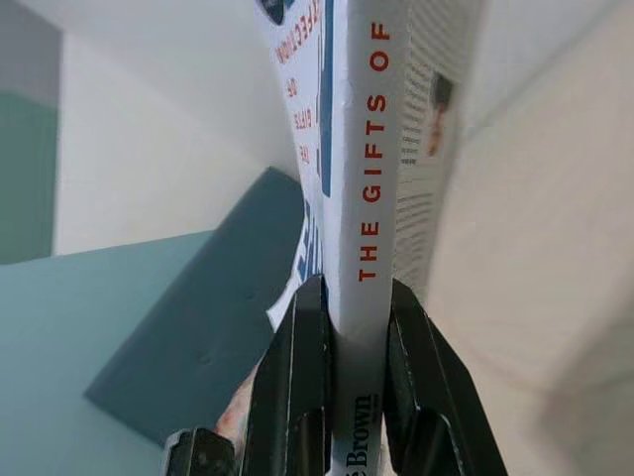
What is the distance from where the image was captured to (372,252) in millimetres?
71

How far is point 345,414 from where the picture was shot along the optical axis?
81 millimetres

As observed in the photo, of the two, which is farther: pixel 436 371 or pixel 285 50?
pixel 285 50

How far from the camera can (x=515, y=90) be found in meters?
0.830

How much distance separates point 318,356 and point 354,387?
15mm

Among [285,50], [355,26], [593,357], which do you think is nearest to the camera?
[355,26]

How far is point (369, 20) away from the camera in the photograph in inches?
2.47

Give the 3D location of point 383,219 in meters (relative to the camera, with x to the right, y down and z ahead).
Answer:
(0.012, -0.002, 0.070)

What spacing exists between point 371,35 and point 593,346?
337 mm

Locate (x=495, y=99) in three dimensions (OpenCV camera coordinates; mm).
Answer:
(381, -283, 851)

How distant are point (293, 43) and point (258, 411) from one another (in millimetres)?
110

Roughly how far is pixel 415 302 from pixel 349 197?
0.028m

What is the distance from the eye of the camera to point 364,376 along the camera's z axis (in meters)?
0.079

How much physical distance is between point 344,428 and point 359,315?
2.6cm

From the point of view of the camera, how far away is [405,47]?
0.065 metres

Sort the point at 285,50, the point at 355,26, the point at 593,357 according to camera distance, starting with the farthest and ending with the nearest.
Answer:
the point at 593,357 > the point at 285,50 > the point at 355,26

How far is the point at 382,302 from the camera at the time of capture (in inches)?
2.93

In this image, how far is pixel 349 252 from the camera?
71 millimetres

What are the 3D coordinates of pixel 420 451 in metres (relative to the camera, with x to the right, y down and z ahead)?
(0.018, 0.037, 0.068)

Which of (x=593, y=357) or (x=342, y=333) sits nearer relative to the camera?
(x=342, y=333)

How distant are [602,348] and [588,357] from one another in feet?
0.043

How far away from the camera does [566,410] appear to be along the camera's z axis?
29.8 cm
